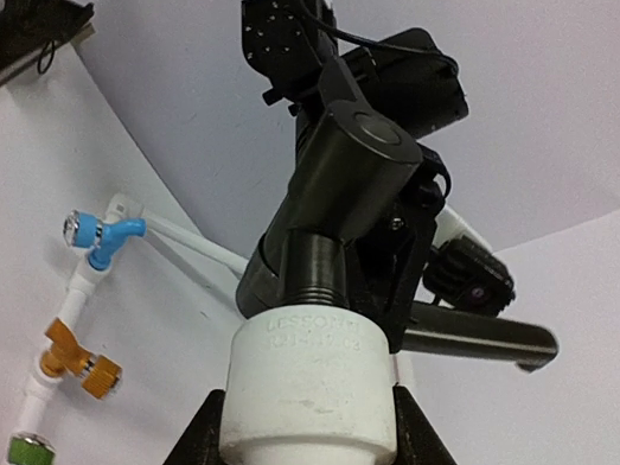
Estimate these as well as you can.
What's the sideways correction so the jaws line up with the fitting at x=31, y=453? (in inches) Return JSON. Count right as positive.

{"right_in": -8.4}

Along the tool's pointing axis, how far past the tip is the fitting at x=31, y=453? (in inches) Return JSON.

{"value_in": 1.9}

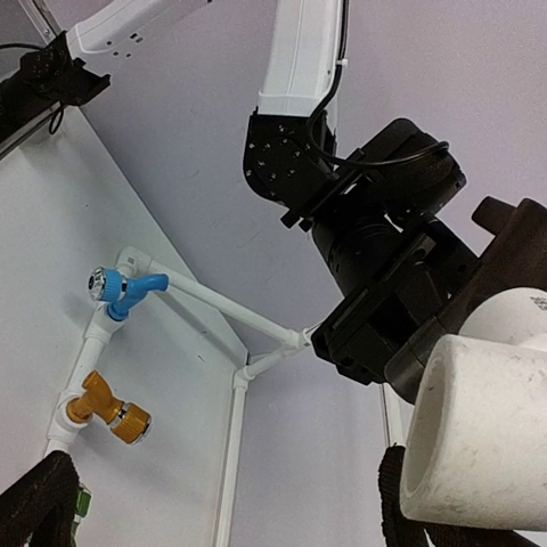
What's the sideways correction so the jaws line up with the small white pipe fitting at x=504, y=443? (in inches) Return JSON. Use signs: + is right.

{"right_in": 1.9}

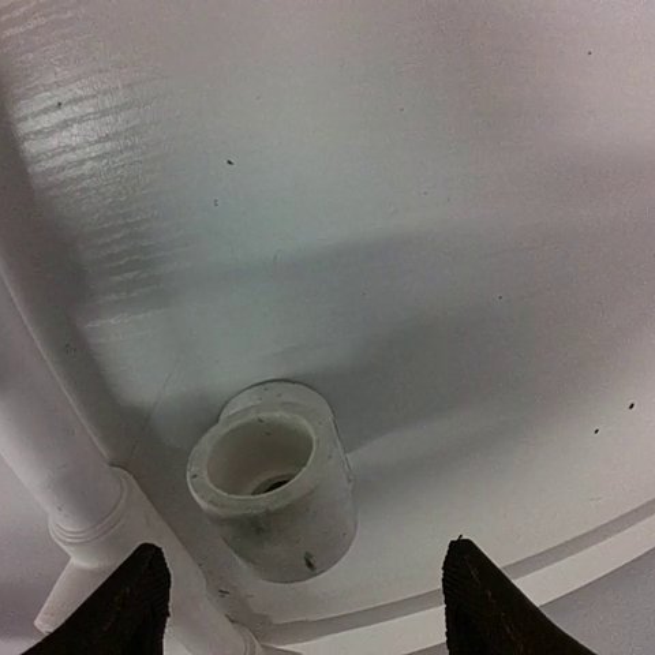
What's the sideways correction so the jaws line up with the small white cylindrical pipe fitting at x=279, y=442? (in inches) Return JSON. Use signs: + is right.

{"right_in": -0.3}

